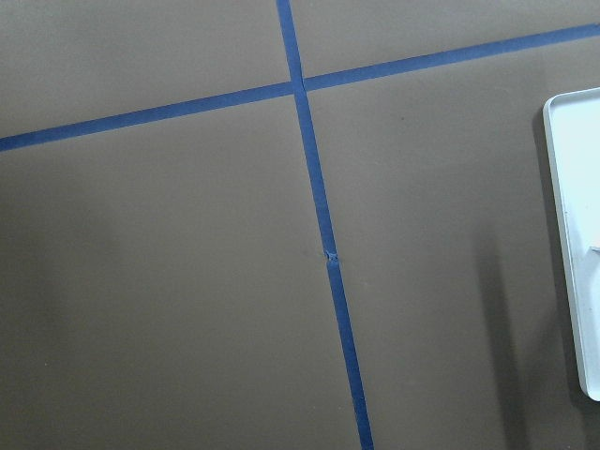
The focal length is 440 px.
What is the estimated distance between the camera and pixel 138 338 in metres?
0.34

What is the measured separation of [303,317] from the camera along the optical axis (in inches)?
13.45

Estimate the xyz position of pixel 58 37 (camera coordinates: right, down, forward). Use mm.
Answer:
(-182, -143, 327)

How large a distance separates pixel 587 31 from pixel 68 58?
395 mm

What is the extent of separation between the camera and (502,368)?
1.133ft

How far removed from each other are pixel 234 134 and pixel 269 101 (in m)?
0.04

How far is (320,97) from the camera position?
332mm

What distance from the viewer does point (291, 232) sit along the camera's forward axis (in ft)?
1.11

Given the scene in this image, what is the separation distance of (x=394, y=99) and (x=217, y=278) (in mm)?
193

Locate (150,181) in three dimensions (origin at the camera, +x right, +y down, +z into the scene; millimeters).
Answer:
(-115, -35, 334)

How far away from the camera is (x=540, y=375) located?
34.6 centimetres

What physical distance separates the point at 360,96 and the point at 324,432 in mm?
265

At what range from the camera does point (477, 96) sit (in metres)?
0.33

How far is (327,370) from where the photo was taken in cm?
34.4

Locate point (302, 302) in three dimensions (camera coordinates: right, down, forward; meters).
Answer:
(0.001, 0.058, 0.341)

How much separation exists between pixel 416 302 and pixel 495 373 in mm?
86

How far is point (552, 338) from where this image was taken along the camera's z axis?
1.130 ft

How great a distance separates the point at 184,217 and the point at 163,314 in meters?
0.08
